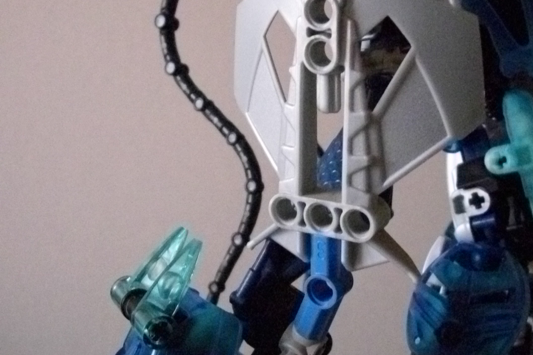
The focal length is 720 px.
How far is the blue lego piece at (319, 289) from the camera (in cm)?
14.2
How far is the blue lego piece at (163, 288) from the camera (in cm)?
15.4
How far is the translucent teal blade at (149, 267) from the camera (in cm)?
16.7
